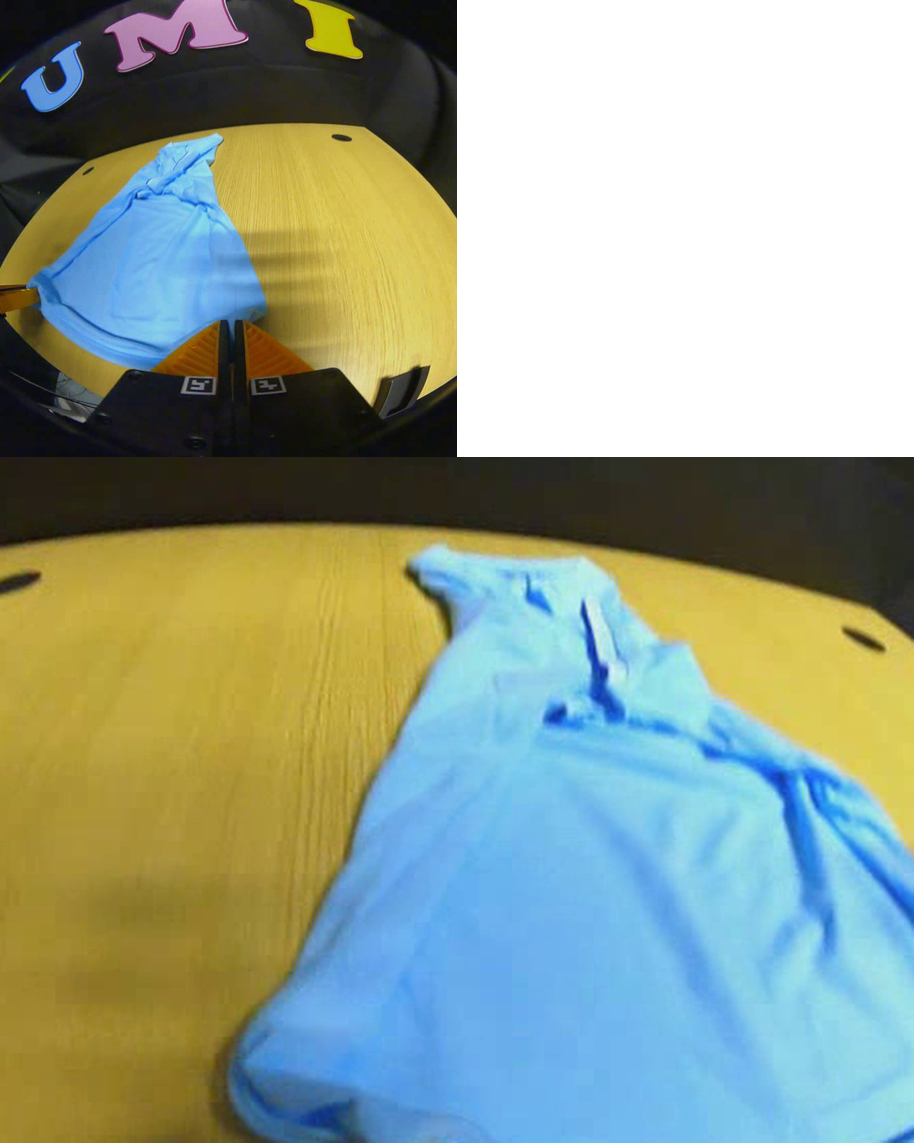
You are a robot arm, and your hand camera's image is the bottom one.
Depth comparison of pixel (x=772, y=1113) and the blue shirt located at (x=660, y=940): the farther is the blue shirt located at (x=660, y=940).
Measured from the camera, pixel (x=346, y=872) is 22.1 cm away.
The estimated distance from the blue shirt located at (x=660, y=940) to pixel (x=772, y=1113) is 7.9 cm.
